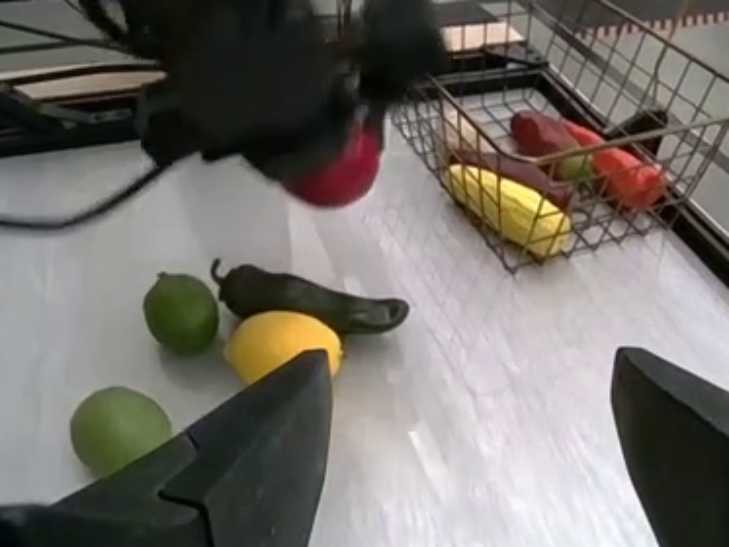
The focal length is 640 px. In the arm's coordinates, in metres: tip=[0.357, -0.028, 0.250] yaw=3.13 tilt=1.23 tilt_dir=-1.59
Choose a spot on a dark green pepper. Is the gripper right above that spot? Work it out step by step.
Dark green pepper: at (303, 299)
Where the gripper would land: below the image
Offset right in the image ≈ -0.081 m
Offset up in the image ≈ 0.235 m
Image right, in the arm's axes = (cos(yaw), sin(yaw)) = (cos(3.13), sin(3.13)) = (-1.000, 0.012)
Image up, in the arm's axes = (-sin(yaw), cos(yaw)) = (-0.012, -1.000)
Move = offset right × image right + offset up × image up = -0.081 × (-1.000, 0.012) + 0.235 × (-0.012, -1.000) = (0.078, -0.236) m
Goal = tip + move = (0.357, -0.028) + (0.078, -0.236) = (0.435, -0.264) m
Length of the move = √(0.078² + (-0.236)²) = 0.249 m
Lined up (within 0.02 m)? 0.249 ≥ 0.02, so no
